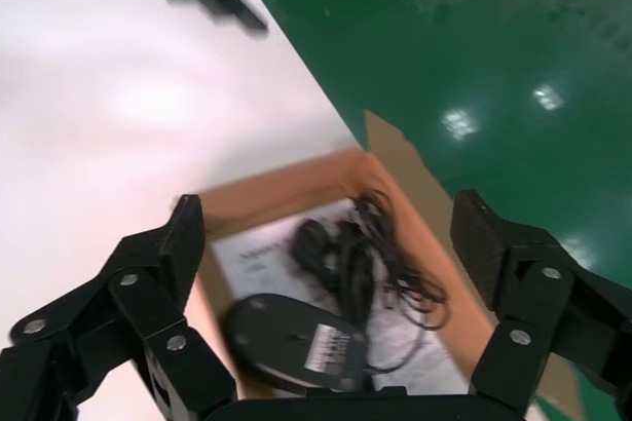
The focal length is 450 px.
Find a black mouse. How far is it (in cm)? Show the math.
Position in the image: (298, 346)
Endpoints: (224, 318), (367, 374)
Size in pixels = sqrt((367 - 224)^2 + (374 - 318)^2) = 154 px
Physical size: about 10.3 cm
Distance from the camera = focal length * physical size / size in pixels = 450 * 10.3 / 154 = 30.1 cm
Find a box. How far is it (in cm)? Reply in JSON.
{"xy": [271, 193], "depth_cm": 36.9}
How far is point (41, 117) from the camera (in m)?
0.370
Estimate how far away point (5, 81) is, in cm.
37.9
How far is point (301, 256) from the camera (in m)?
0.373
